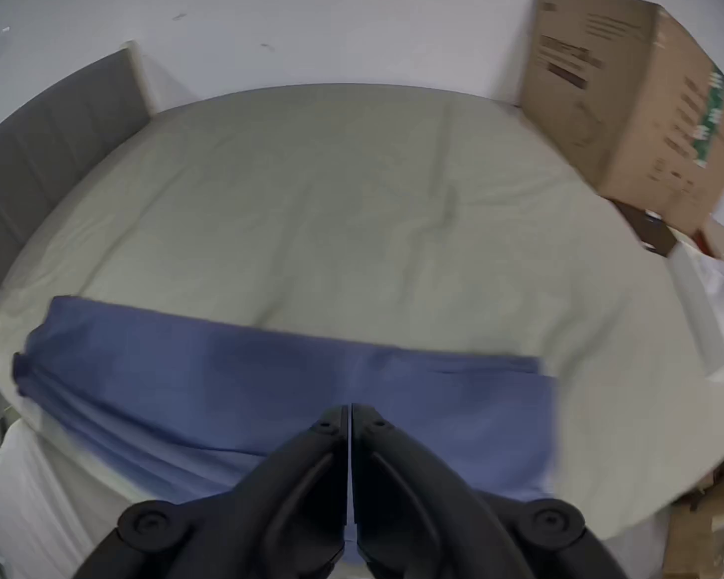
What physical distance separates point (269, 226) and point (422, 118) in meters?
0.53

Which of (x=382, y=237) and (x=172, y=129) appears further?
(x=172, y=129)

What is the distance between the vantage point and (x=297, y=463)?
2.65 inches

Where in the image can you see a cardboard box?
(628, 101)

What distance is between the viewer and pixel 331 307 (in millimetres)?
301

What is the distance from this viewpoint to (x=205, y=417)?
8.80 inches

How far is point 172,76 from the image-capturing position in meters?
0.76

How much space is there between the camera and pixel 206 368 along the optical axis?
9.97 inches

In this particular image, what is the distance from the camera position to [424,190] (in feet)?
1.43

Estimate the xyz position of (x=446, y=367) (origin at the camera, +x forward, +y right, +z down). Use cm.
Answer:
(26.4, 8.3, 7.6)

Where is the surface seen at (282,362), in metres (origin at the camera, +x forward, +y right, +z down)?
(0.262, -0.077, 0.071)

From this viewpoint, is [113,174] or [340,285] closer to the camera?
[340,285]

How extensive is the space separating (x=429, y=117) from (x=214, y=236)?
0.62 m

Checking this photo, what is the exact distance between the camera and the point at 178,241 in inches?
14.14

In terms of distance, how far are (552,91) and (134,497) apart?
1220 millimetres

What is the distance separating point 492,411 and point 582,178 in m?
0.65

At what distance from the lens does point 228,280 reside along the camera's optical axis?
320mm

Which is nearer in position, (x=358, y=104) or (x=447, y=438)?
(x=447, y=438)
